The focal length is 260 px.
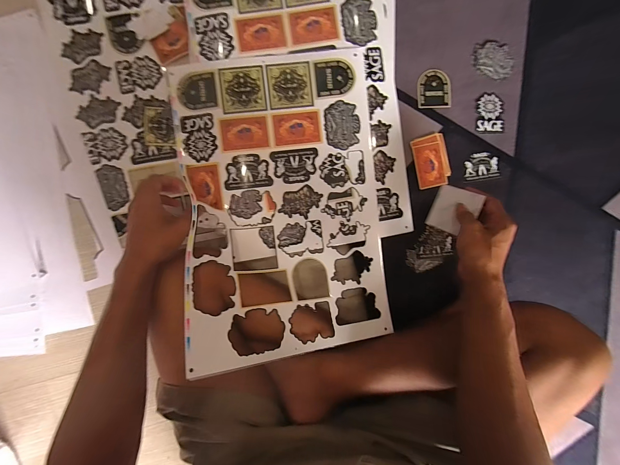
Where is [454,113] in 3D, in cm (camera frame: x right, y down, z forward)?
(27.0, -22.2, 48.9)

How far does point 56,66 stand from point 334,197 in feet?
1.693

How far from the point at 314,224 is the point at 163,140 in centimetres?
30.4

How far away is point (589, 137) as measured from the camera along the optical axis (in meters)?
0.530

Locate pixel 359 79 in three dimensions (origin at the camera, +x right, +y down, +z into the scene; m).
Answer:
(0.083, -0.255, 0.437)

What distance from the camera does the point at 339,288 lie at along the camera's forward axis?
44.9cm

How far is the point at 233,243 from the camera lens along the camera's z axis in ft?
1.437

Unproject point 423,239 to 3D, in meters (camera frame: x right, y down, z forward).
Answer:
(0.214, 0.013, 0.494)

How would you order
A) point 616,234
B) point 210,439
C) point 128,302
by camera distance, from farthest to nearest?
1. point 616,234
2. point 210,439
3. point 128,302

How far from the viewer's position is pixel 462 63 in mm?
484

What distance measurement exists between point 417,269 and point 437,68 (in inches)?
14.78

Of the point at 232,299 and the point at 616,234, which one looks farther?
the point at 616,234

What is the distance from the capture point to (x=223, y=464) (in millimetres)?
354

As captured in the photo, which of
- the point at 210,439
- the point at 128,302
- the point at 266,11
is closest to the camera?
the point at 128,302

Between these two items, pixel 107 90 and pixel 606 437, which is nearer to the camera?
pixel 107 90

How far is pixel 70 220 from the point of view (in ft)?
1.510

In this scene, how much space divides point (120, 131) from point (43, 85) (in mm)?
138

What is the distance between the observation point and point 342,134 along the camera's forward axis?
1.450 feet

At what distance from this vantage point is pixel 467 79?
1.596 feet

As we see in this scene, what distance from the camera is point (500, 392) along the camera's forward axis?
0.298 m

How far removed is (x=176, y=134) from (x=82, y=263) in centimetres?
28.6

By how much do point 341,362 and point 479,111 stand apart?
0.515 metres

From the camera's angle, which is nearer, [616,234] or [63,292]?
[63,292]
